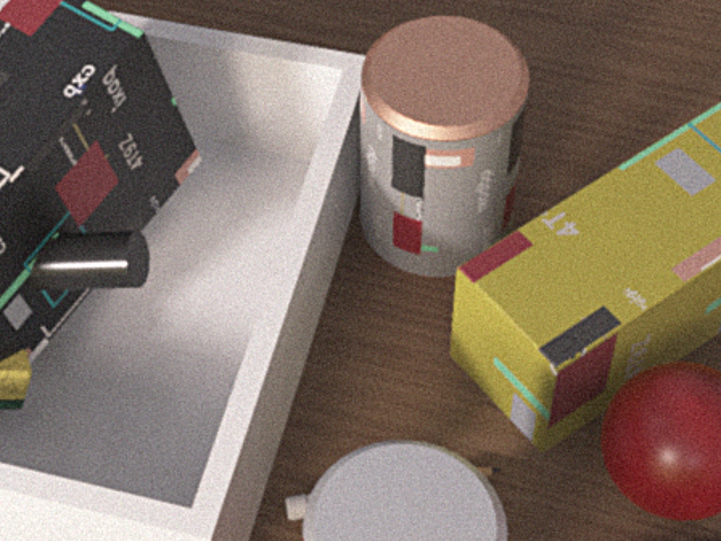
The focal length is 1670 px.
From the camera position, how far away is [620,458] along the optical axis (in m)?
0.702

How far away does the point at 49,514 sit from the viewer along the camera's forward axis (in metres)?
0.664

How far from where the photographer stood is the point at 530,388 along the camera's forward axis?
727 millimetres

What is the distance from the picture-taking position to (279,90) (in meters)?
0.810

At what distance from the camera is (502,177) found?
760mm

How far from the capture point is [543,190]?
2.754ft

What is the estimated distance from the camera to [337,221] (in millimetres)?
790

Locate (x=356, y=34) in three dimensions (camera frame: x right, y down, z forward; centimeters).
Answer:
(-0.2, -12.7, 90.2)

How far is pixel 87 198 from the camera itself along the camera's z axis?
0.721 metres

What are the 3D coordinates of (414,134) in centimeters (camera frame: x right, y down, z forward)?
(2.3, -5.9, 72.2)

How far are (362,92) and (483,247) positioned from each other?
10.4cm

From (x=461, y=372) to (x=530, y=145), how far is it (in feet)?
0.465
